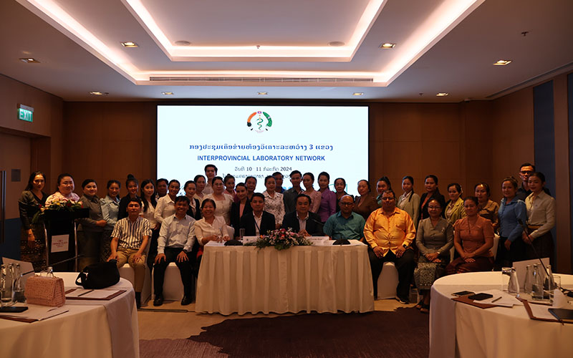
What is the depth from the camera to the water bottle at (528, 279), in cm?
251.8
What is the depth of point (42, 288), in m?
2.293
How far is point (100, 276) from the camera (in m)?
2.672
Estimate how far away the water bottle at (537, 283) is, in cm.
242.0
